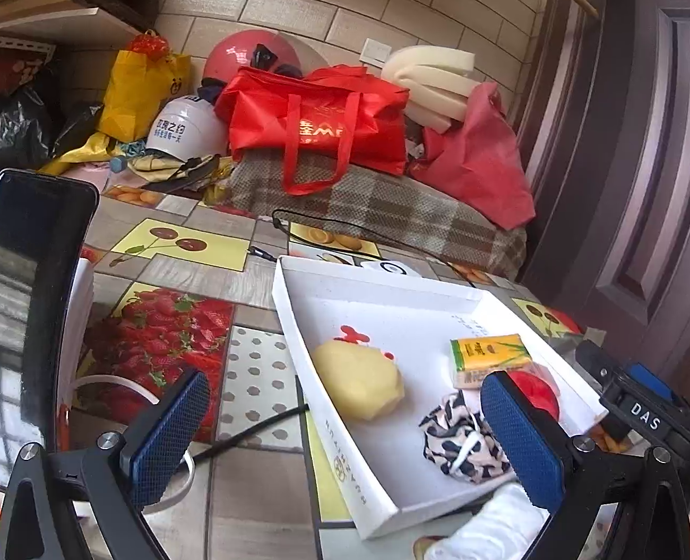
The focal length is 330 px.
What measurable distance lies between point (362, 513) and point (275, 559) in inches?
1.89

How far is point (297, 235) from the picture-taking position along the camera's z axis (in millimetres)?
503

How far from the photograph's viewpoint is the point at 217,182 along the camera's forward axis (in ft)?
2.10

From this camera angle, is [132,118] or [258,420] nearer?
[258,420]

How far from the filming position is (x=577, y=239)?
30.10 inches

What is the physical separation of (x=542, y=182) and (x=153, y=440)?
0.97 m

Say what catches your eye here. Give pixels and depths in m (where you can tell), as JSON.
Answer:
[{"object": "spotted hair tie", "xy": [460, 441]}, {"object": "rolled white cloth", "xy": [486, 541], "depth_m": 0.106}, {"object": "yellow sponge", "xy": [357, 379], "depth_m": 0.198}]

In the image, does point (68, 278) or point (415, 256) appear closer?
point (68, 278)

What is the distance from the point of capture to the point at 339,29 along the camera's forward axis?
0.76m

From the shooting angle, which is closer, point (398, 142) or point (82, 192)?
point (82, 192)

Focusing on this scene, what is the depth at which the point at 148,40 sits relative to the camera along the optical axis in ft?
1.59

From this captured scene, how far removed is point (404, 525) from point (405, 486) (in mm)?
37

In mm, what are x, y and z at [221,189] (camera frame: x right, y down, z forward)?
(-256, -190, 630)

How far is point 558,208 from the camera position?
0.71 meters

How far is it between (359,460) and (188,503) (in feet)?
0.28

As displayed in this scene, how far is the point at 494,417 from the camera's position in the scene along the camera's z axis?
0.09 metres

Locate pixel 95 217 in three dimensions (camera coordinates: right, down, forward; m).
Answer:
(-0.326, -0.083, 0.332)

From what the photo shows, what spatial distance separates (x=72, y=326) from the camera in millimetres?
147
